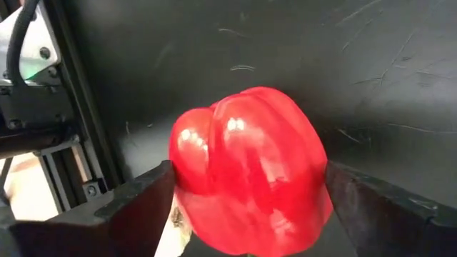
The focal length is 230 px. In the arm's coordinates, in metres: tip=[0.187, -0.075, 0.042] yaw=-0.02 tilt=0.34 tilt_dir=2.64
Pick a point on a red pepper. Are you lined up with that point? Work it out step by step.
Red pepper: pixel (248, 157)
Spot straight below the gripper: (251, 170)
Gap right in the image ≈ 0.001 m
Gap up in the image ≈ 0.011 m
Image right, in the arm's axes = (cos(yaw), sin(yaw)) = (cos(-0.02), sin(-0.02)) = (1.000, -0.020)
Image up, in the arm's axes = (-sin(yaw), cos(yaw)) = (0.020, 1.000)
Move = gap right × image right + gap up × image up = 0.001 × (1.000, -0.020) + 0.011 × (0.020, 1.000) = (0.001, 0.011) m
New position = tip + move = (0.187, -0.075) + (0.001, 0.011) = (0.188, -0.064) m
Length of the move = √(0.001² + 0.011²) = 0.011 m
Lined up (within 0.02 m)? 0.011 < 0.02, so yes
